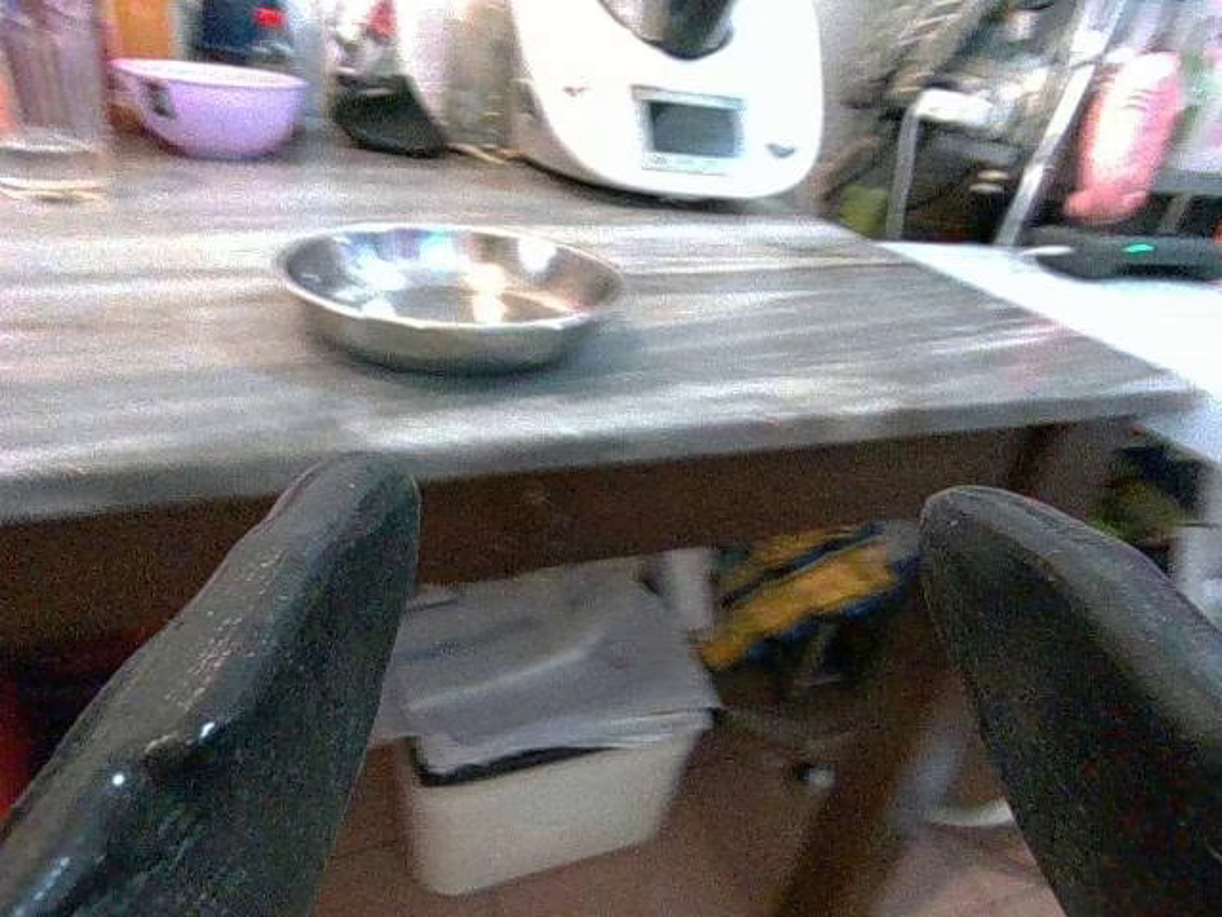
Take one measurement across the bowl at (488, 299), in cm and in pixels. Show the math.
Real size ≈ 13.9 cm
Endpoints: (293, 293), (608, 304)
Size in the image = √((608 − 293)² + (304 − 293)²) = 315 px
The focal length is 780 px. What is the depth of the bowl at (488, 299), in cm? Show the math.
Depth = focal length × real size ÷ size in the image = 780 × 13.9 ÷ 315 = 34.4 cm
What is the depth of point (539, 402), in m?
0.31
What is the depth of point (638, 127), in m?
0.67
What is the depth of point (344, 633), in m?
0.08
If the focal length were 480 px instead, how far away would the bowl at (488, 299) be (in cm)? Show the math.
Depth = focal length × real size ÷ size in the image = 480 × 13.9 ÷ 315 = 21.2 cm
